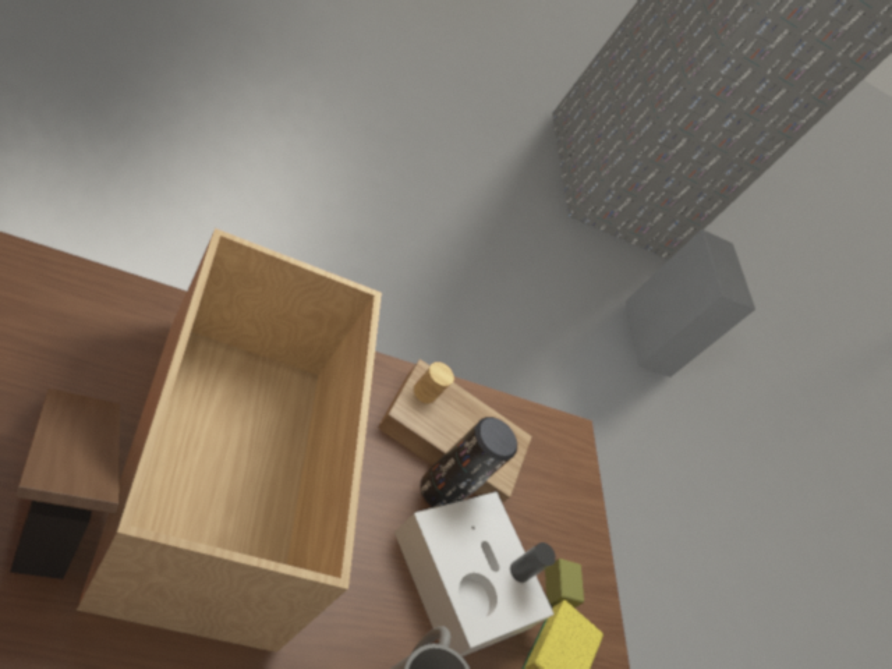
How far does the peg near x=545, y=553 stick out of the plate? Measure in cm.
Approximately 5.0 cm.

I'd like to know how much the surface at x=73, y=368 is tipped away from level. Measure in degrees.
Approximately 0 degrees.

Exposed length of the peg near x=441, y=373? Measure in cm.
Approximately 4.2 cm.

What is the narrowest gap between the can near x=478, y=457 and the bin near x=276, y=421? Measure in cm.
Approximately 13.4 cm.

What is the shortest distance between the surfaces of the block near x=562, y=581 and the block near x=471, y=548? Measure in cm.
Approximately 3.7 cm.

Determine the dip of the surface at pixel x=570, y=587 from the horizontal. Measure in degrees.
Approximately 0 degrees.

